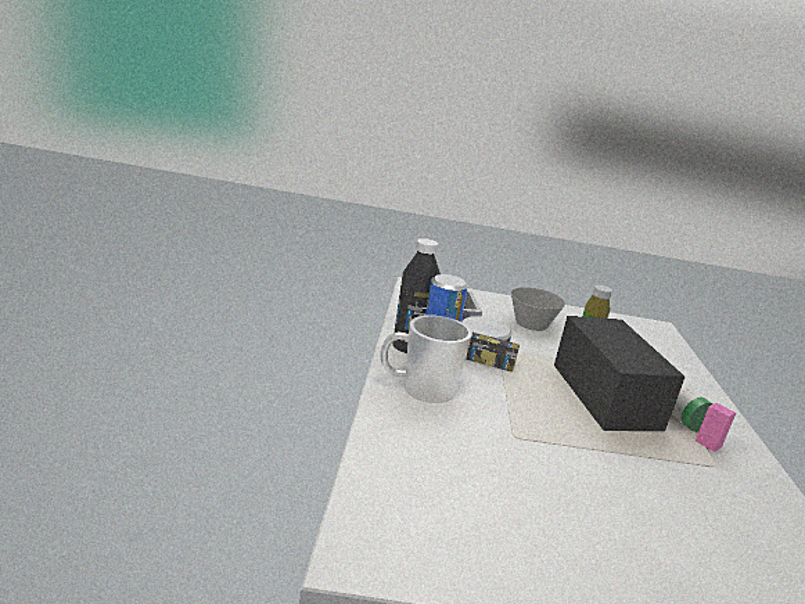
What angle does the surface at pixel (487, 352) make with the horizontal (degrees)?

90

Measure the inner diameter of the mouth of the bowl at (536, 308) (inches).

3.9

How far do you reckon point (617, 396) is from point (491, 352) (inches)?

8.2

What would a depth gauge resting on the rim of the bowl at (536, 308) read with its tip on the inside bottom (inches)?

1.9

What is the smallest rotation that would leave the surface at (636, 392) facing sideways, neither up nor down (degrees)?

0

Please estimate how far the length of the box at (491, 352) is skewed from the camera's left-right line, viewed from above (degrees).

19

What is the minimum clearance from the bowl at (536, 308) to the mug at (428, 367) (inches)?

10.1

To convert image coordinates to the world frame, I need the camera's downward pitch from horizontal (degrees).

22

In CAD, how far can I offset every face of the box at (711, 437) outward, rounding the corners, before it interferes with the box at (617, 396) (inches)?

1.6

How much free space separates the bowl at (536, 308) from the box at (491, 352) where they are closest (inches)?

5.9

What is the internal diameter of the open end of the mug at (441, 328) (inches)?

2.9

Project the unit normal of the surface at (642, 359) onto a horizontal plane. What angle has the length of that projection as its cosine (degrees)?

90

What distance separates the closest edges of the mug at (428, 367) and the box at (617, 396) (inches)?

7.0

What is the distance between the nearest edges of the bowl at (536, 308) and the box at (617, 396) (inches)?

4.5

